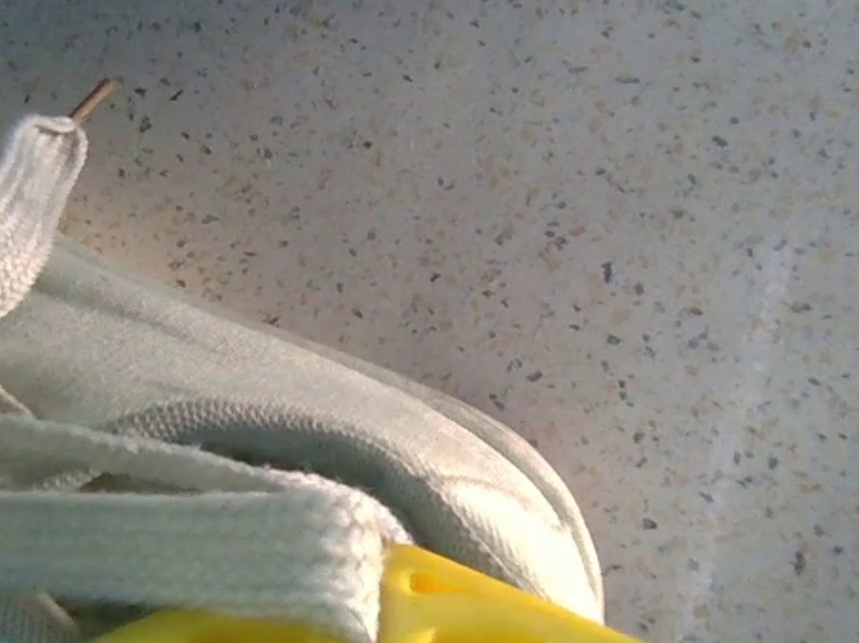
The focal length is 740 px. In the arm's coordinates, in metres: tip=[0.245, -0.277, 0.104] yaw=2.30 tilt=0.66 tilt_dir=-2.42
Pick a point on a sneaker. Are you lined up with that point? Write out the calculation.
Sneaker: at (325, 410)
Going straight down, the gripper lands at: (372, 521)
Error right in the image ≈ -0.008 m
Error up in the image ≈ 0.023 m
Image right, in the arm's axes = (cos(yaw), sin(yaw)) = (cos(2.30), sin(2.30)) = (-0.666, 0.746)
Image up, in the arm's axes = (-sin(yaw), cos(yaw)) = (-0.746, -0.666)
Move = error right × image right + error up × image up = -0.008 × (-0.666, 0.746) + 0.023 × (-0.746, -0.666) = (-0.012, -0.021) m
Target = tip + move = (0.245, -0.277) + (-0.012, -0.021) = (0.233, -0.298) m
Length of the move = √((-0.012)² + (-0.021)²) = 0.024 m
Lined up (within 0.02 m)? 0.024 ≥ 0.02, so no
